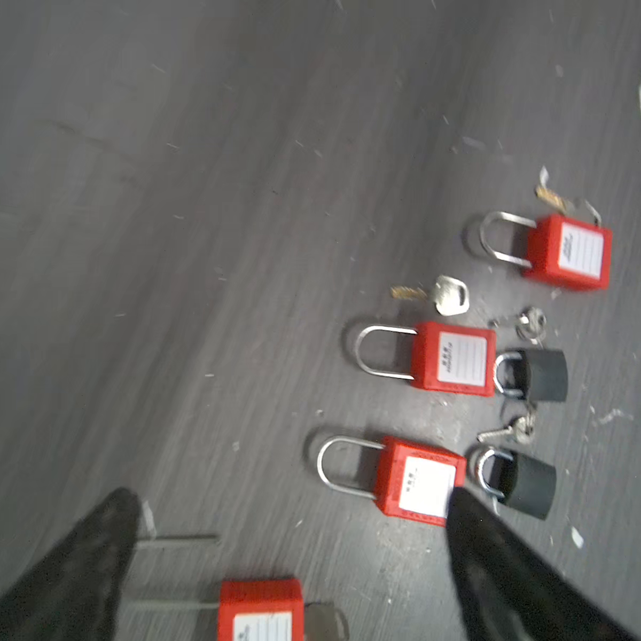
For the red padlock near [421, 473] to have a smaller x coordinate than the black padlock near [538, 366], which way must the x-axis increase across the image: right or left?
right
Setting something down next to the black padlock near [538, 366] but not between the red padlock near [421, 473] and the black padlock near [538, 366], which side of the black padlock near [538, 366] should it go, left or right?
right
